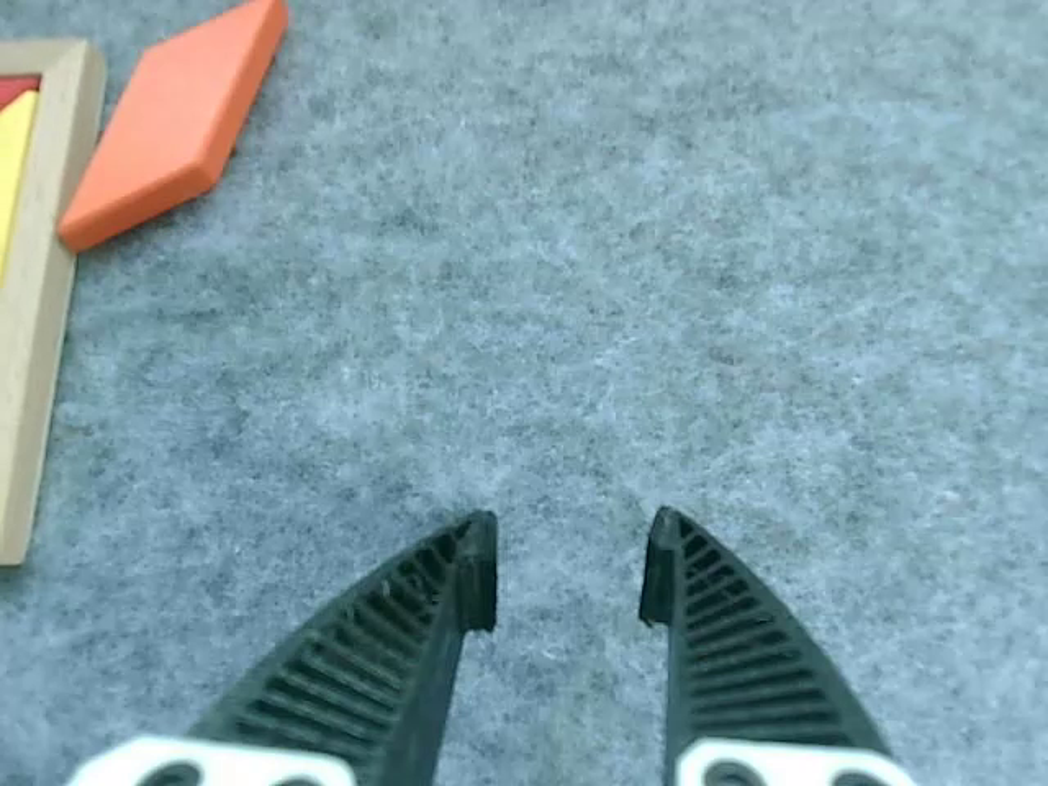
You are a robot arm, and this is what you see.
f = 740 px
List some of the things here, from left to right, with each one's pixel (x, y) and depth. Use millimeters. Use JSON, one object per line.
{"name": "orange wooden block", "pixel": [10, 87], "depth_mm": 169}
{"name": "yellow wooden block", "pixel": [15, 118], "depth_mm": 167}
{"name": "wooden puzzle tray", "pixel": [51, 90], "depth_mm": 169}
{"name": "orange wooden block", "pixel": [171, 135], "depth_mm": 164}

